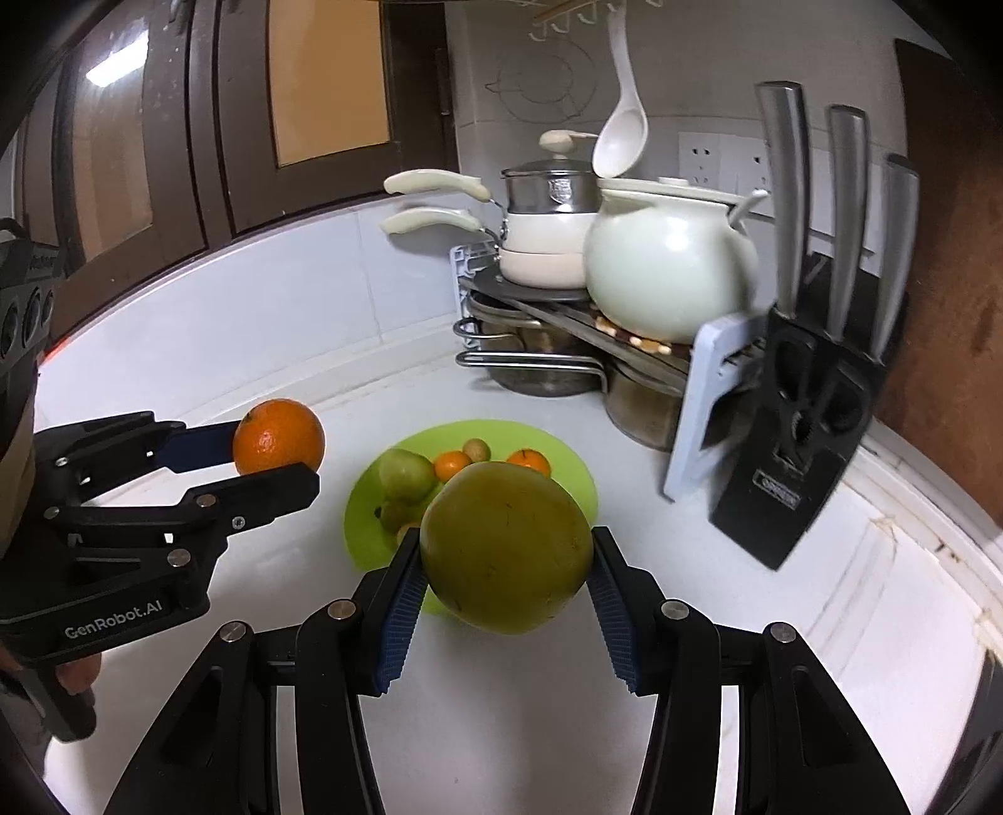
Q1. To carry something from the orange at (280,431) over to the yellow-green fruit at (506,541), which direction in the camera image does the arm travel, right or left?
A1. right

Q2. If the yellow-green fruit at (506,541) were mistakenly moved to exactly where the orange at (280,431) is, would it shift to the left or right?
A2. left

